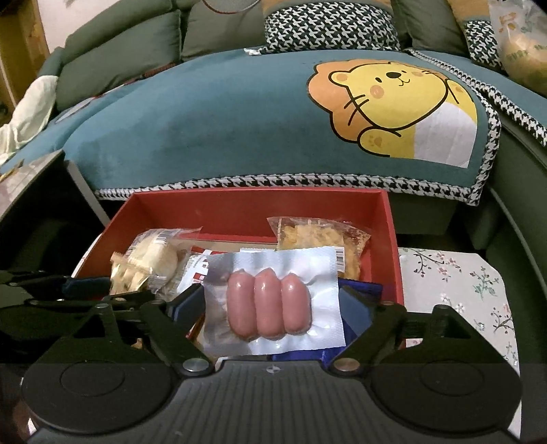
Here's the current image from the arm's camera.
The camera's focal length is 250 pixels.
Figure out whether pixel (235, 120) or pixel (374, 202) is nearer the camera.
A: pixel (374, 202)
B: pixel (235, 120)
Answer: A
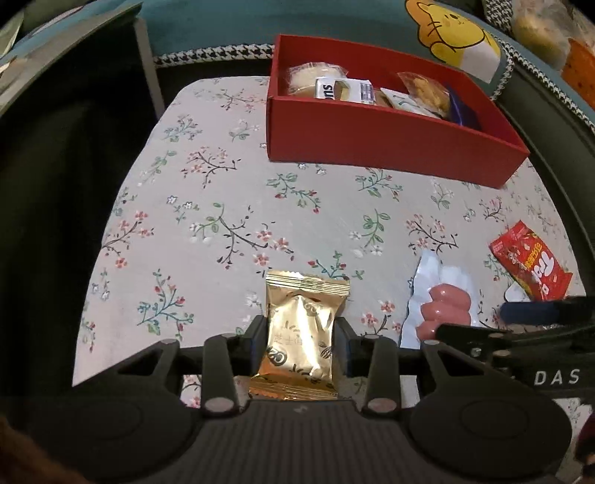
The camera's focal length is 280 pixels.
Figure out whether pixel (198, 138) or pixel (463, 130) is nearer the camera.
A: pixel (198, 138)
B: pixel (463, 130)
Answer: B
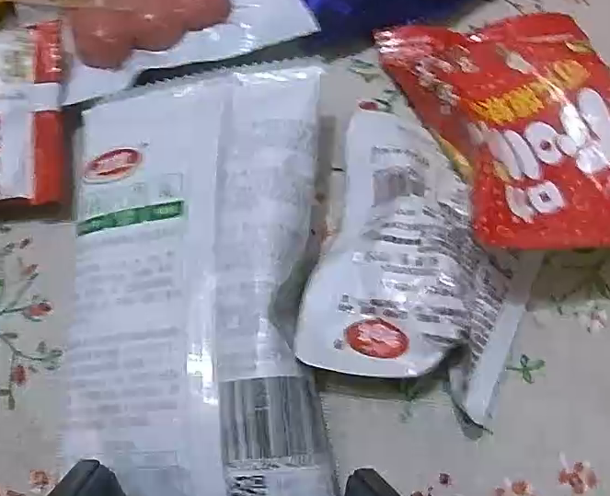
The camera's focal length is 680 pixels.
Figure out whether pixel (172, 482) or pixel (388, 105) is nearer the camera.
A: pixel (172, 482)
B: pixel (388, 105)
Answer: A
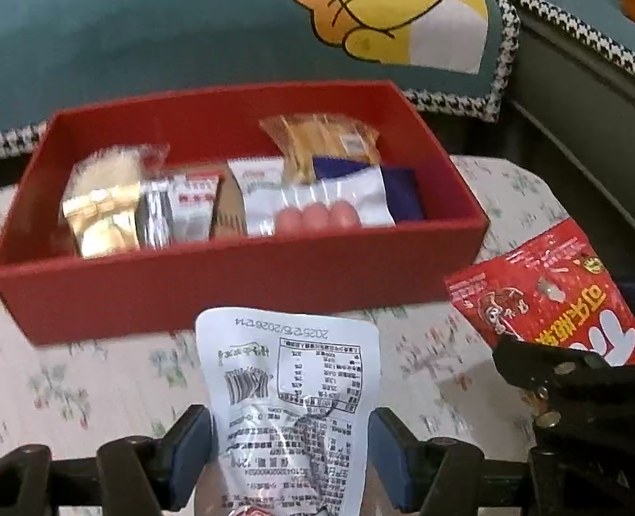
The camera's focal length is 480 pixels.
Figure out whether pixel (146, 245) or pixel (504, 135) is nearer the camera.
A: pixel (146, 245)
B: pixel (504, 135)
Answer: A
